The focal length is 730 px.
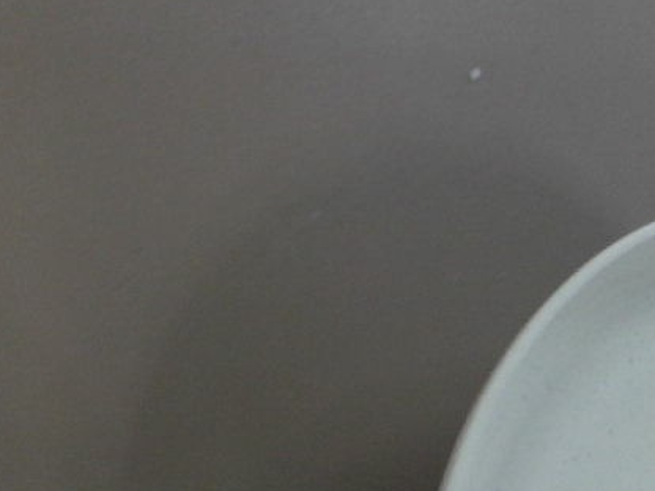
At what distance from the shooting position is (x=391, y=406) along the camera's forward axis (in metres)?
0.211

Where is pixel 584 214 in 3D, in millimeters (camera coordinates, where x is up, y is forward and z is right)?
(11, 247, 88)

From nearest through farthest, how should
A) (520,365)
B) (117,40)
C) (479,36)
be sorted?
(520,365), (117,40), (479,36)

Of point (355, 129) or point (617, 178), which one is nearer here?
point (355, 129)

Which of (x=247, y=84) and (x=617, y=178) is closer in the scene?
(x=247, y=84)

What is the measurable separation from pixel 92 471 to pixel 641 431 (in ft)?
0.471

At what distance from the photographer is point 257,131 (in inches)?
8.40

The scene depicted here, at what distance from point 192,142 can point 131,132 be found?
16 millimetres

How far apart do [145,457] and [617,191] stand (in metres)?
0.178

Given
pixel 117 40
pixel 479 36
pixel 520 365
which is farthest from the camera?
pixel 479 36

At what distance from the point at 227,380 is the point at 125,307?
0.033 metres

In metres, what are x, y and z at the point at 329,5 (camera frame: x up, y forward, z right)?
(0.074, 0.229, 0.001)

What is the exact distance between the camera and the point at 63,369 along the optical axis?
0.607ft

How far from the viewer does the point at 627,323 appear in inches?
7.55

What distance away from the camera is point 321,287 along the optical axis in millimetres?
211

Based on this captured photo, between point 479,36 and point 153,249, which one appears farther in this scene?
point 479,36

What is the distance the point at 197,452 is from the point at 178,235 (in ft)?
0.189

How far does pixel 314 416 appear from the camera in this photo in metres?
0.203

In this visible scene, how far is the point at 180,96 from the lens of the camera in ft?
0.682

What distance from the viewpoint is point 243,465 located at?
19.4 centimetres

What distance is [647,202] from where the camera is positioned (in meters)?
0.257

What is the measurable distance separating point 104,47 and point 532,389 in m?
0.145

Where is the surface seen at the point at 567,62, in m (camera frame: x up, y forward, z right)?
(0.065, 0.256, 0.085)
